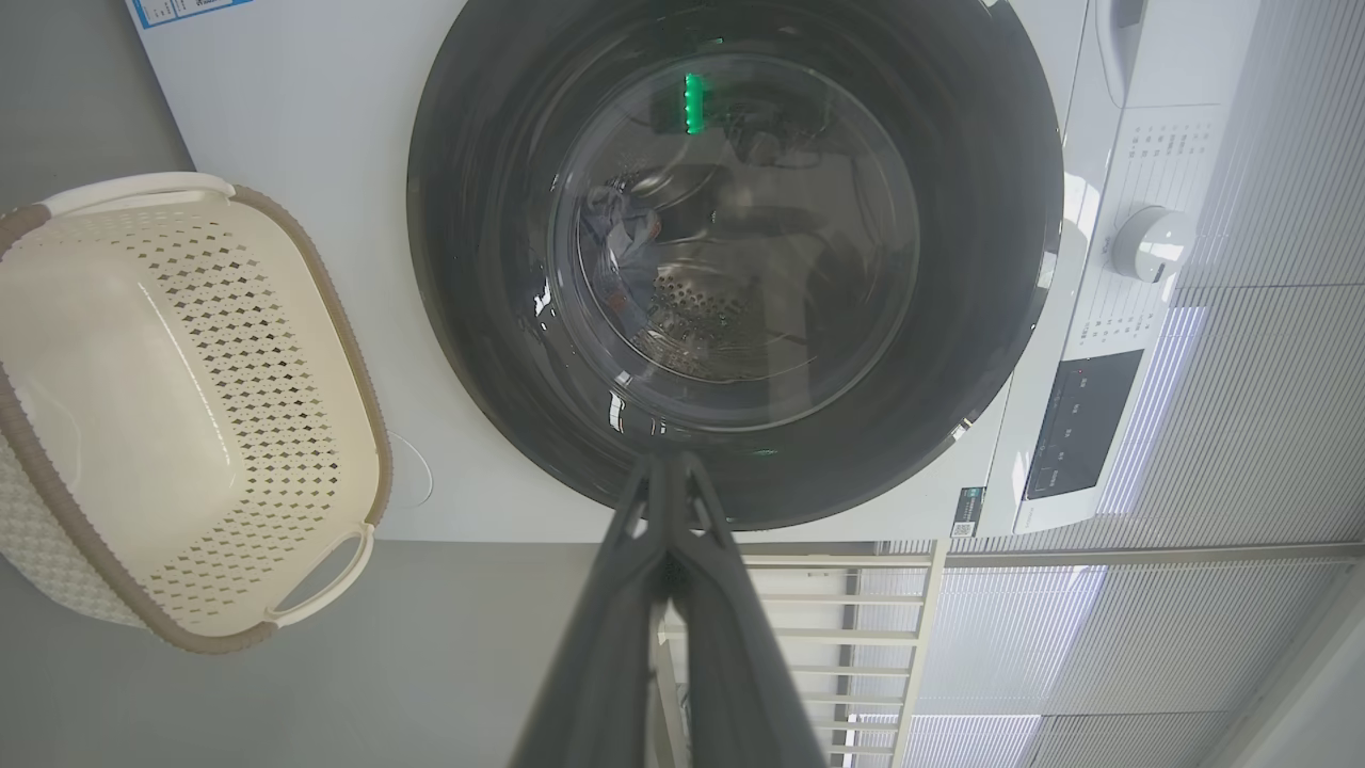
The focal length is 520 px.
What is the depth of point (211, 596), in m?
0.362
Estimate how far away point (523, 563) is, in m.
1.078
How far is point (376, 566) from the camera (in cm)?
65.3
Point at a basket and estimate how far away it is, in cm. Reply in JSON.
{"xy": [196, 444], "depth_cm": 43.7}
